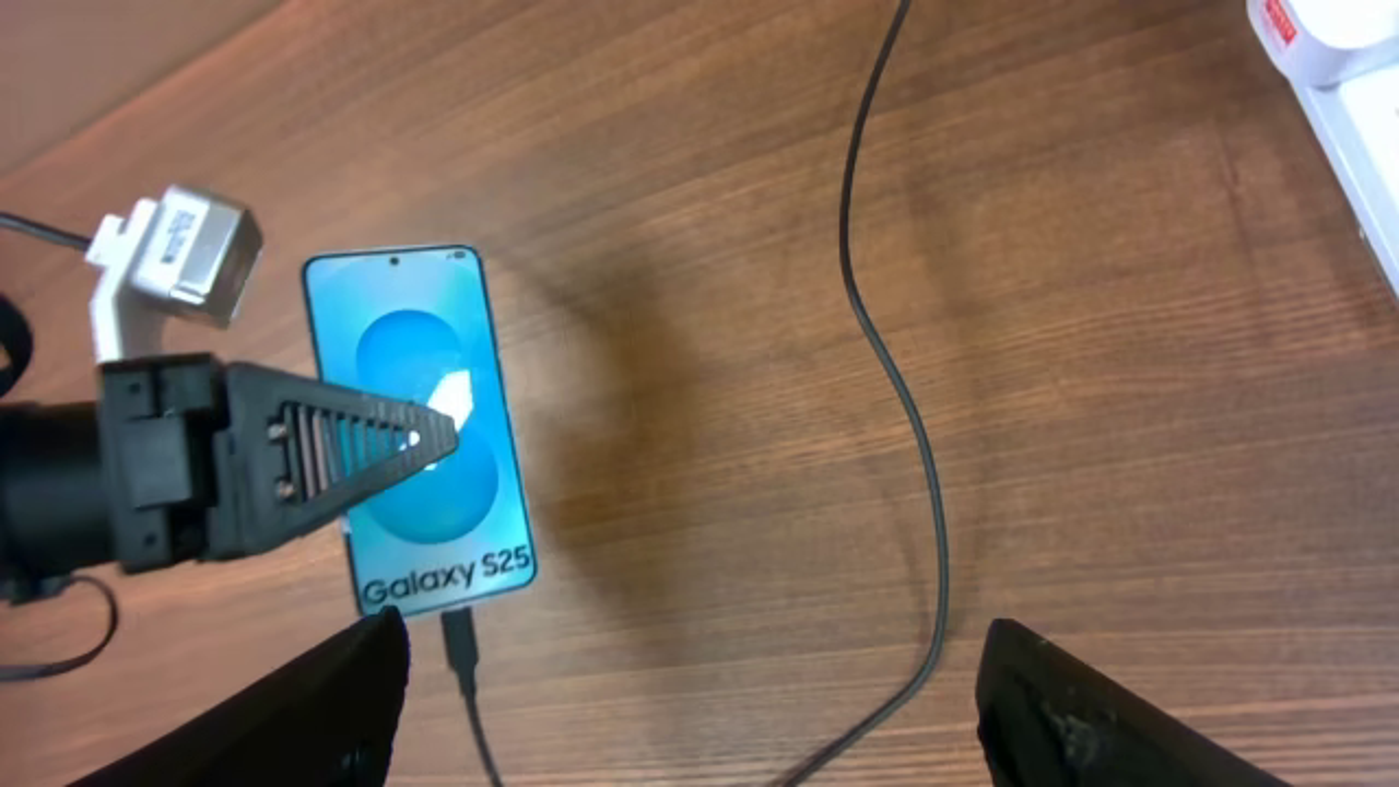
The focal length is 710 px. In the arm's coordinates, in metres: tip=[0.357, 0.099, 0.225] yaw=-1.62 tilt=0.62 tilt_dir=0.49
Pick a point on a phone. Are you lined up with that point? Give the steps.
Phone: pixel (440, 545)
Where the gripper would land if it went straight down: (876, 519)
Error right in the image ≈ -0.155 m
Error up in the image ≈ -0.009 m
Image right, in the arm's axes = (cos(yaw), sin(yaw)) = (cos(-1.62), sin(-1.62)) = (-0.049, -0.999)
Image up, in the arm's axes = (-sin(yaw), cos(yaw)) = (0.999, -0.049)
Move = error right × image right + error up × image up = -0.155 × (-0.049, -0.999) + (-0.009) × (0.999, -0.049) = (-0.001, 0.155) m
New position = tip + move = (0.357, 0.099) + (-0.001, 0.155) = (0.356, 0.254) m
Distance to move = √((-0.001)² + 0.155²) = 0.155 m
Lined up (within 0.02 m)? 0.155 ≥ 0.02, so no
